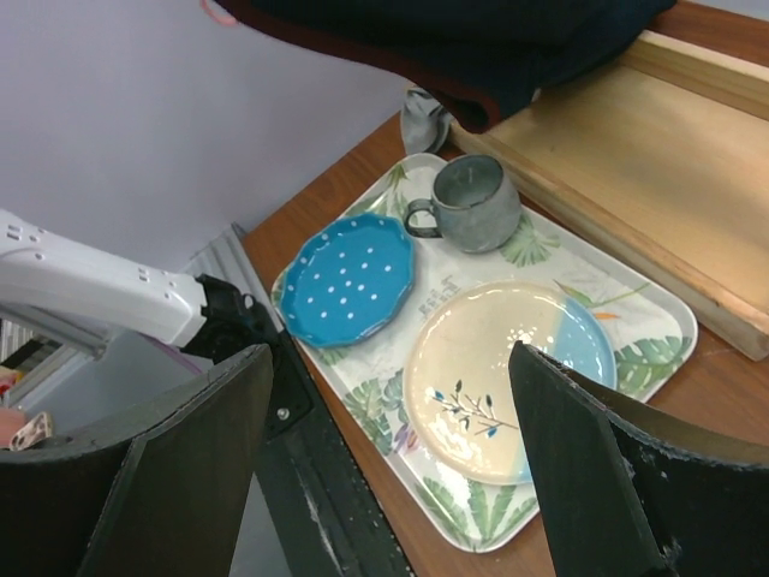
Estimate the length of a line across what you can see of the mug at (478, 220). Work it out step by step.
Actual size ≈ 10.5 cm
Endpoints: (435, 179), (503, 244)
Size in pixels = √((503 - 435)² + (244 - 179)²) = 94 px
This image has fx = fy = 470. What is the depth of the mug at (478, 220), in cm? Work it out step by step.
Depth = focal length · actual size / size in pixels = 470 · 10.5 / 94 = 52.5 cm
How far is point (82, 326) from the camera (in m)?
0.74
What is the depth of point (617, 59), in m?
0.62
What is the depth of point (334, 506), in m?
0.49
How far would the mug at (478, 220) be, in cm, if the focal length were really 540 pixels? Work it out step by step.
Depth = focal length · actual size / size in pixels = 540 · 10.5 / 94 = 60.3 cm
